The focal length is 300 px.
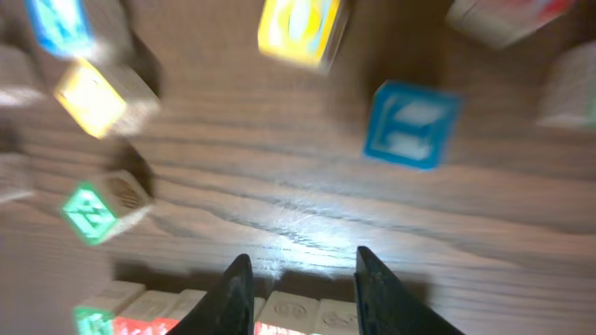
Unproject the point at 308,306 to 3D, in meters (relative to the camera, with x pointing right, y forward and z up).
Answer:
(0.008, 0.174, -0.081)

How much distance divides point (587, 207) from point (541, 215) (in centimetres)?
1.8

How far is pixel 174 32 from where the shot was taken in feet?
0.567

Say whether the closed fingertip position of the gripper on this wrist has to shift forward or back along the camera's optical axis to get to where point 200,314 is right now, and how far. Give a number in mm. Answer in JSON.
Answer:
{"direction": "back", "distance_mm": 33}

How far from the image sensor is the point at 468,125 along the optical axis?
0.470ft

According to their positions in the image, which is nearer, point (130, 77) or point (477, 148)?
point (477, 148)

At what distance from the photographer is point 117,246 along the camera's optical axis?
0.701ft

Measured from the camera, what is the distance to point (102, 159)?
0.203 meters

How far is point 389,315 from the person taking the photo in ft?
0.199

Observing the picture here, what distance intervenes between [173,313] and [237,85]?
140 millimetres

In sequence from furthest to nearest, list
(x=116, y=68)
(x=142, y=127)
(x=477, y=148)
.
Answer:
1. (x=142, y=127)
2. (x=116, y=68)
3. (x=477, y=148)

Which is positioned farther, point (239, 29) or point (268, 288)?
point (268, 288)

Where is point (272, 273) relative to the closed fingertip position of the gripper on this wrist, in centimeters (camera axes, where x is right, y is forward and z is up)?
(-1.4, 9.1, -3.1)

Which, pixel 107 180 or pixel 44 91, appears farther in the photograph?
pixel 44 91

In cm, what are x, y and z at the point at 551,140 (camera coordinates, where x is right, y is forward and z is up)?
(11.7, 13.6, 1.1)

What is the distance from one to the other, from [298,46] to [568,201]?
0.143 meters

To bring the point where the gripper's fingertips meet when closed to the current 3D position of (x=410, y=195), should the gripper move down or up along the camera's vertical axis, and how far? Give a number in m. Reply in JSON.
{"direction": "up", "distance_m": 0.019}

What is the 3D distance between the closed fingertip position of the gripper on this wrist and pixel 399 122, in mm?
73

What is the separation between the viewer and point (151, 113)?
0.184 m

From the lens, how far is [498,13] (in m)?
0.112

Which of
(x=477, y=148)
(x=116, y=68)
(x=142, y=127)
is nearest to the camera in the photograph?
(x=477, y=148)

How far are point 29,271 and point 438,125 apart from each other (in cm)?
31.5

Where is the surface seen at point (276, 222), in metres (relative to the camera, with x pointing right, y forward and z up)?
(-0.011, 0.179, -0.033)

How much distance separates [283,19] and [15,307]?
0.322 m

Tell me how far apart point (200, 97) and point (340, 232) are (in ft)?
0.367

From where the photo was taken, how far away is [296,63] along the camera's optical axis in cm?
15.9

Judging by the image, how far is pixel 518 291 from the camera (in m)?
0.151
